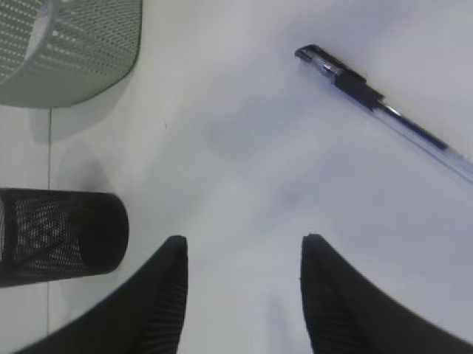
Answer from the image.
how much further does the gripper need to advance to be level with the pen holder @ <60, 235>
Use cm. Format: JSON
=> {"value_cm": 15.3}
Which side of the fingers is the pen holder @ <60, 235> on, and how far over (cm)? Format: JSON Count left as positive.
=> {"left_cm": 14.6}
